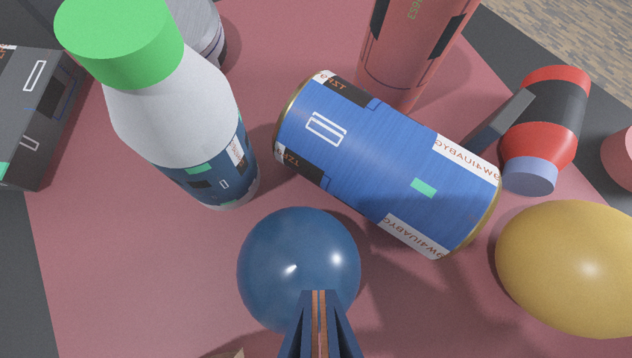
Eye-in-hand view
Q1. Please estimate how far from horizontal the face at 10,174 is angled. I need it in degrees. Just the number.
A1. 90

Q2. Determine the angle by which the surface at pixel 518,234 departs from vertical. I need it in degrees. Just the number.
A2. 12

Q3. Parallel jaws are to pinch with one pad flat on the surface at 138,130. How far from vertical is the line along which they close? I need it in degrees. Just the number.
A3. 67

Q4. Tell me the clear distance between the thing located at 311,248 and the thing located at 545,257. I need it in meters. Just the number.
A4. 0.084

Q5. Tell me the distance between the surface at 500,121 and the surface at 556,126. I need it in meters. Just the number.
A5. 0.060

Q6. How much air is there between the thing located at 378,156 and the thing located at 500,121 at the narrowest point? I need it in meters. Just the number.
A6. 0.005

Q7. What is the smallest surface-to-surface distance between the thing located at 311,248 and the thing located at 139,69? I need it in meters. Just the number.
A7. 0.025

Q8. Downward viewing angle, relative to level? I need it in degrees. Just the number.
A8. 70

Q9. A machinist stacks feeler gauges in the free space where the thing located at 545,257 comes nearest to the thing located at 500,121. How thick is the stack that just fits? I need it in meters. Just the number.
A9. 0.043

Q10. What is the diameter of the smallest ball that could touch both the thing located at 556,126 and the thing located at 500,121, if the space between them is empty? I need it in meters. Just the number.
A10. 0.011

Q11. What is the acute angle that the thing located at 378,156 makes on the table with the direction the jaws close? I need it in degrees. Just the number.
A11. 35

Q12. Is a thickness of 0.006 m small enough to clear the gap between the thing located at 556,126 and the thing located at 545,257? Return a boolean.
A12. True

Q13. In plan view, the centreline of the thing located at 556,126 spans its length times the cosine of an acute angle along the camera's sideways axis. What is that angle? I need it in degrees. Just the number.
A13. 62

